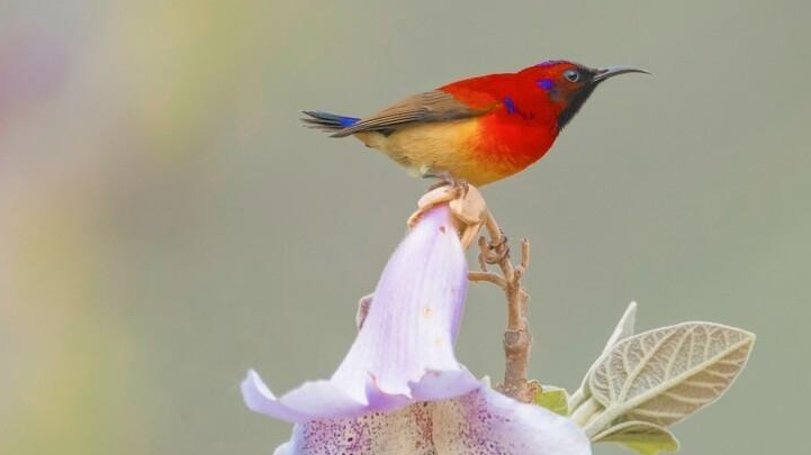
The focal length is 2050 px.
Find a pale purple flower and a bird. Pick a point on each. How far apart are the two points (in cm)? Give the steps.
Pale purple flower: at (418, 426), depth: about 60.4 cm
Bird: at (477, 121), depth: about 68.3 cm
Gap in the image plane: about 9.6 cm
Depth gap = 68.3 - 60.4 = 7.9 cm
Straight-line distance = sqrt(gap in the image plane^2 + depth gap^2) = sqrt(9.6^2 + 7.9^2) = 12.4 cm
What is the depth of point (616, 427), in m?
0.638
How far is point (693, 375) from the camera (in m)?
0.646
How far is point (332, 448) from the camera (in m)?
0.590
